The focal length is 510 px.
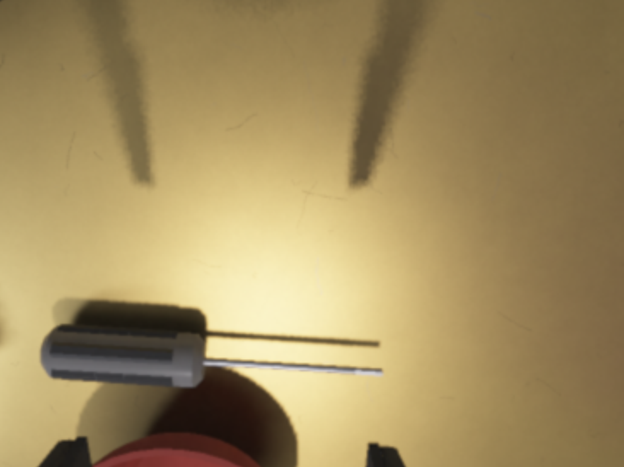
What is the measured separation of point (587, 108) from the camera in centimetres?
17.1

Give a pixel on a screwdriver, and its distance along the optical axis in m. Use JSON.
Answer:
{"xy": [147, 357], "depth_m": 0.168}

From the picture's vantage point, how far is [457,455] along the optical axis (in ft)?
0.70

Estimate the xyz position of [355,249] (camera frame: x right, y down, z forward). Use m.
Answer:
(0.014, 0.006, 0.181)

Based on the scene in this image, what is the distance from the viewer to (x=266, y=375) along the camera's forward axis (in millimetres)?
196

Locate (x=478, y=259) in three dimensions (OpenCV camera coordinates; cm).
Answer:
(5.7, 1.0, 18.5)

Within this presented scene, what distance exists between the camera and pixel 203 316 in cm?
18.6

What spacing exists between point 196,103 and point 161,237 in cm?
4.7

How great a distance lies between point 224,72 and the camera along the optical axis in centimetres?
15.9

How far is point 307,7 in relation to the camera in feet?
0.51

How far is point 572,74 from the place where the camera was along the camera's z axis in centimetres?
16.7

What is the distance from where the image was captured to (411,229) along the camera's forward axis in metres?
0.18
